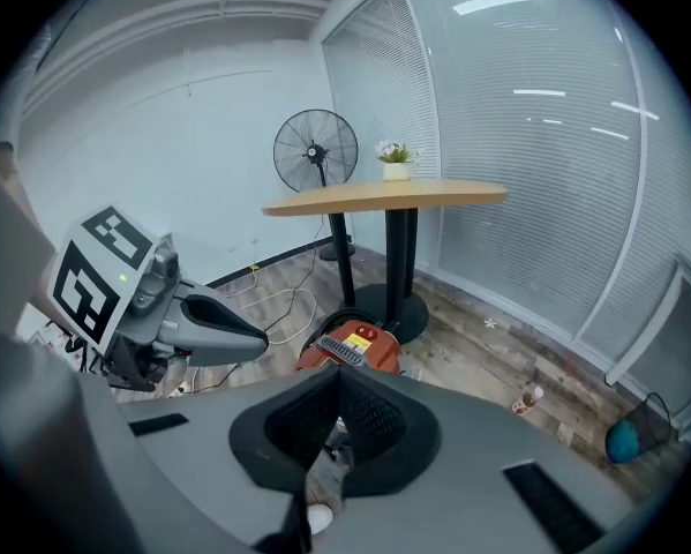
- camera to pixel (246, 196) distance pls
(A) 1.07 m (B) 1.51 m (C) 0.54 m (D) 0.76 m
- B
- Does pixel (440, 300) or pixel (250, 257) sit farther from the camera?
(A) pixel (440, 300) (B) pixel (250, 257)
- B
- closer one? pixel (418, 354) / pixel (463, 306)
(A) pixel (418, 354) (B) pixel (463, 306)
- A
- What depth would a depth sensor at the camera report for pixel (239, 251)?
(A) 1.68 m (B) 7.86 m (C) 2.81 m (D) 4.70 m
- A
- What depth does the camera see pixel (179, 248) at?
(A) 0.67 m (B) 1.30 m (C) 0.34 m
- B
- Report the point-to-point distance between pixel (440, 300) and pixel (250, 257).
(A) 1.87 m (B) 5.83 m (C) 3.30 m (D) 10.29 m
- A
